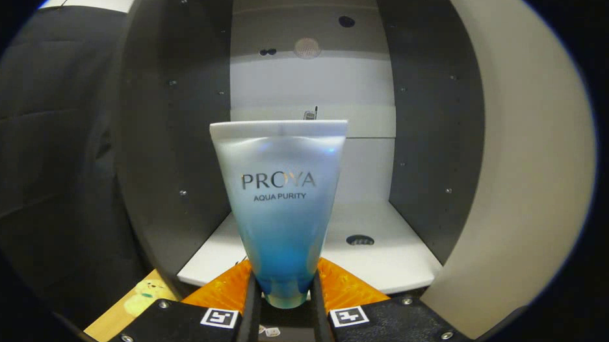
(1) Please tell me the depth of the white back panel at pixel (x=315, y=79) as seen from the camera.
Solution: about 392 millimeters
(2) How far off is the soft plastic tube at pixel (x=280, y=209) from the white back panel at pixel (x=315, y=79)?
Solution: about 388 millimeters
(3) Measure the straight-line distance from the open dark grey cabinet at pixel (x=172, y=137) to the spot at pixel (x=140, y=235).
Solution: about 144 millimeters
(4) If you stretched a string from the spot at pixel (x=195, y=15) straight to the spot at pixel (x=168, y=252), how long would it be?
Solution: about 404 millimeters
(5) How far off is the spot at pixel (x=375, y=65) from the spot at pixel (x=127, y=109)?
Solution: about 441 millimeters
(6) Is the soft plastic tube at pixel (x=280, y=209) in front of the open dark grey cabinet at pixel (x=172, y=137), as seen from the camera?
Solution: yes
